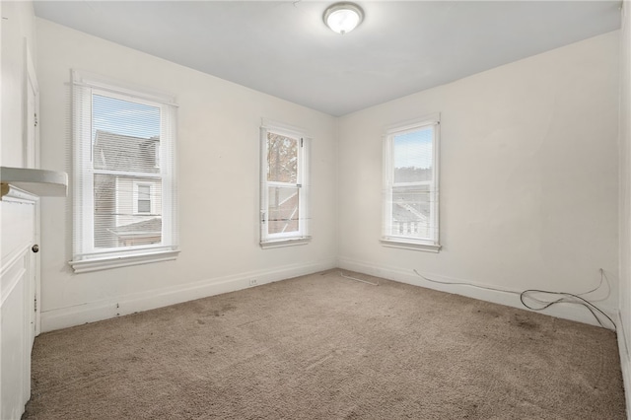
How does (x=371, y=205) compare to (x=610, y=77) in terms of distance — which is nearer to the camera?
(x=610, y=77)

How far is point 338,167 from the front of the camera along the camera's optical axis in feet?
16.3

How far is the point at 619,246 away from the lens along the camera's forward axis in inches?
97.3

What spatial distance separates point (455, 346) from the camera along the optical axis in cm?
223

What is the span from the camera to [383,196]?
14.2 feet

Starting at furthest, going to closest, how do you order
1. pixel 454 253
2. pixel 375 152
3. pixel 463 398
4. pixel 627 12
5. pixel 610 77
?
pixel 375 152 → pixel 454 253 → pixel 610 77 → pixel 627 12 → pixel 463 398

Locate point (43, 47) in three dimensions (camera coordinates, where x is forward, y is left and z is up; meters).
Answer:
(2.44, 2.32, 1.39)

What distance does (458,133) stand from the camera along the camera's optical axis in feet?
11.5

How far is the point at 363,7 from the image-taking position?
2240mm

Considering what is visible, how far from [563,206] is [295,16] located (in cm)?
306

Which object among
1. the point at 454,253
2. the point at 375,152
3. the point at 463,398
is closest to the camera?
the point at 463,398

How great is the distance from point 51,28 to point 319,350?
3.52 meters

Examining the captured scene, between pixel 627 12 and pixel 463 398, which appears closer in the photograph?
pixel 463 398

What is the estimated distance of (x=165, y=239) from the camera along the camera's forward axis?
3.12m

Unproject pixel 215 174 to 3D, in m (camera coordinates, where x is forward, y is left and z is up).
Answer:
(3.48, 1.22, 0.44)

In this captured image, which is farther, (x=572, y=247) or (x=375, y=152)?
(x=375, y=152)

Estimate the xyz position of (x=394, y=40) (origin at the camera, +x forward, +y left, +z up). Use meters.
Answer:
(2.69, -0.75, 1.59)

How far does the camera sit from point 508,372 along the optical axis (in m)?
1.89

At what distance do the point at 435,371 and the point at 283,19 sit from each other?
2.93 m

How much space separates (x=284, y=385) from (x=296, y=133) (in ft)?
11.3

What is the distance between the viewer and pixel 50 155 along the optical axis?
2.46 m

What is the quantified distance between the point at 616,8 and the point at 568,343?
2.69m

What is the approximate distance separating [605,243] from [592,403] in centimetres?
166
